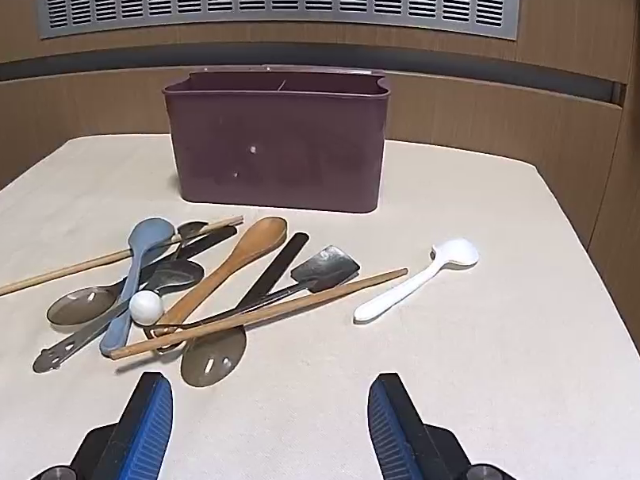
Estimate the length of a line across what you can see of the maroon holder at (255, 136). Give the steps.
Actual size ≈ 17.7 cm
Edges: (170, 129), (383, 144)
Apparent size = sqrt((383 - 170)^2 + (144 - 129)^2) = 214 px
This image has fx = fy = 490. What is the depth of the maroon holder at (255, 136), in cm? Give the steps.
Distance = focal length * actual size / apparent size = 490 * 17.7 / 214 = 40.5 cm
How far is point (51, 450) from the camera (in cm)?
21.4
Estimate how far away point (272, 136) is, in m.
0.38
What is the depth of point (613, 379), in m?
0.23
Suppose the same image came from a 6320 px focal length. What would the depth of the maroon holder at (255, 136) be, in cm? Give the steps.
Distance = focal length * actual size / apparent size = 6320 * 17.7 / 214 = 522.7 cm
